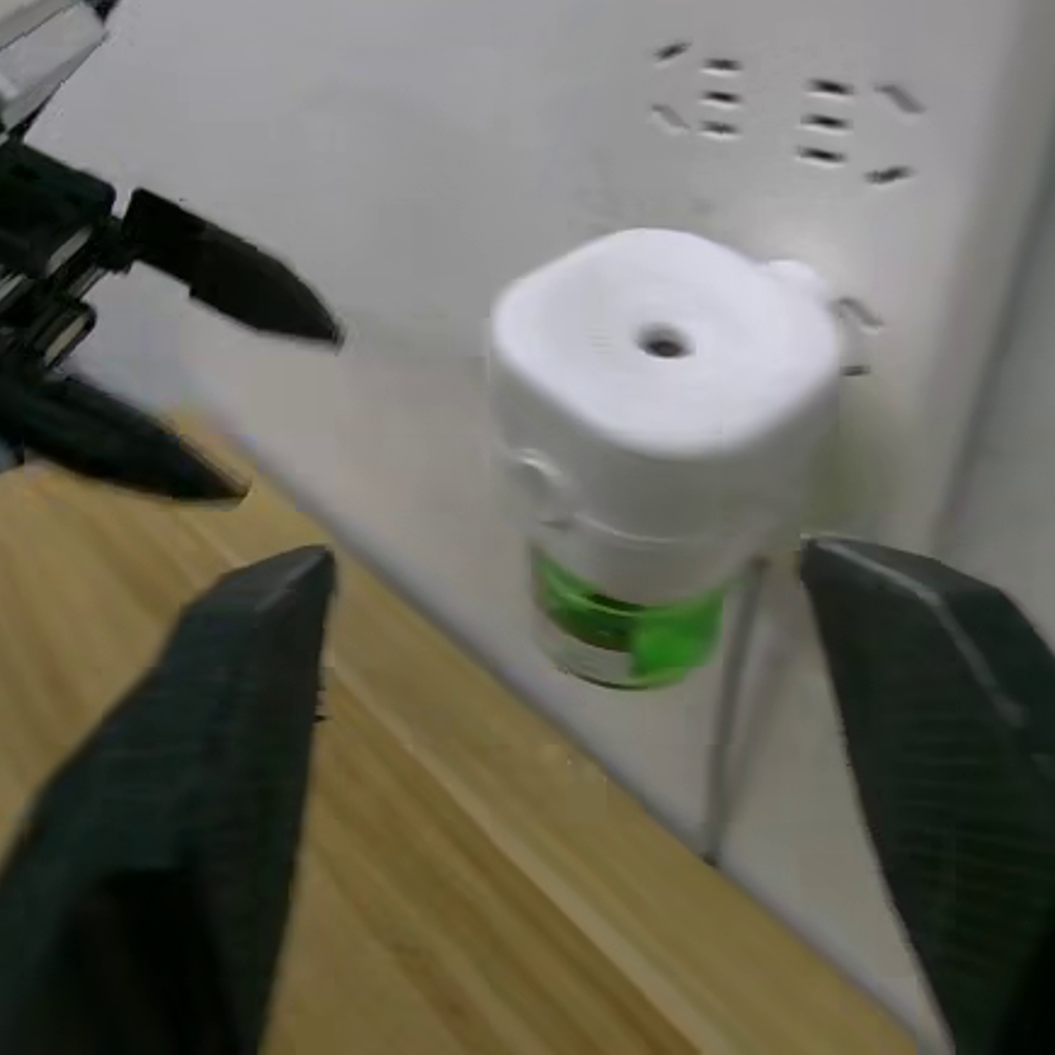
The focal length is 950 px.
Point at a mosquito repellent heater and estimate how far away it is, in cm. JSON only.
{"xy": [665, 374], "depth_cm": 16.0}
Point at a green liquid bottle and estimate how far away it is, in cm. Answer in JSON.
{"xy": [605, 641], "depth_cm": 19.0}
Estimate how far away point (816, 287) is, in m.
0.193
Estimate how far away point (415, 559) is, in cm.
47.1
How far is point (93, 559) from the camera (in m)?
0.512
